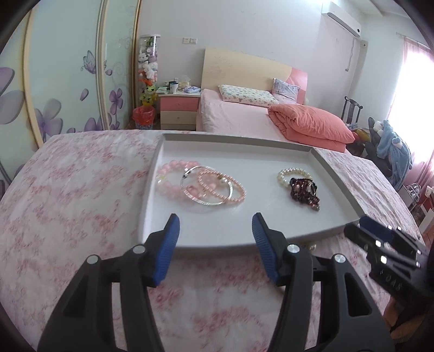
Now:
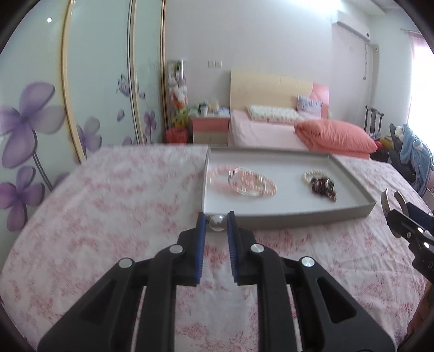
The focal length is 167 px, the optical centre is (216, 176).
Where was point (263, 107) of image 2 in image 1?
[236, 87]
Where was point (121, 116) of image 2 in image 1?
[84, 95]
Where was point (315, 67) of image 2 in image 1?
[296, 52]
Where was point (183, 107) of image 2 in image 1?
[152, 84]
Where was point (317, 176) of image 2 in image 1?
[297, 176]
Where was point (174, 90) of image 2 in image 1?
[144, 67]
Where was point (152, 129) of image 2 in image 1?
[118, 108]
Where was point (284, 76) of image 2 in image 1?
[262, 58]
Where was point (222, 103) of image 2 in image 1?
[193, 82]
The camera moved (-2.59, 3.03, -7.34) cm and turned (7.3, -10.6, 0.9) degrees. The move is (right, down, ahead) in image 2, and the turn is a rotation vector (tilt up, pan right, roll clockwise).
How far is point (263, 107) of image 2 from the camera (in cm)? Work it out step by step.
Same point in image 1: (236, 87)
Lens distortion: too large to triangulate
Depth ≈ 193.1 cm
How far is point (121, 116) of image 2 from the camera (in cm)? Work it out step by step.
Same point in image 1: (84, 95)
Lens distortion: too large to triangulate
Depth ≈ 112.5 cm
